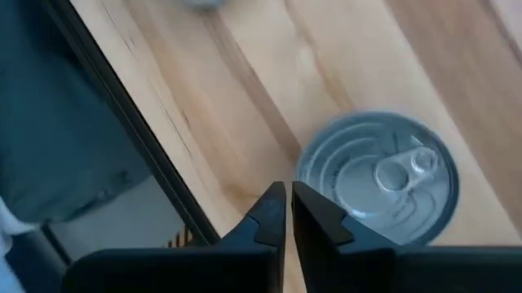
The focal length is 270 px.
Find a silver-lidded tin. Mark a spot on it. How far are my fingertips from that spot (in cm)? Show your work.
Where the fingertips would meet: at (292, 192), depth ~ 10.9 cm
Silver-lidded tin: at (376, 163), depth ~ 14.7 cm
Forward = object depth - fingertip depth = 14.7 - 10.9 = 3.8 cm
Right of the fingertips ~ 5.1 cm
Down from the fingertips ~ -1.0 cm
Total distance = sqrt(forward**2 + right**2 + down**2) = sqrt(3.8**2 + 5.1**2 + (-1.0)**2) = 6.4 cm
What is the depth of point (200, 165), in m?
0.208
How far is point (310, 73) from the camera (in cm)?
17.4
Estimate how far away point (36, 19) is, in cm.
22.4
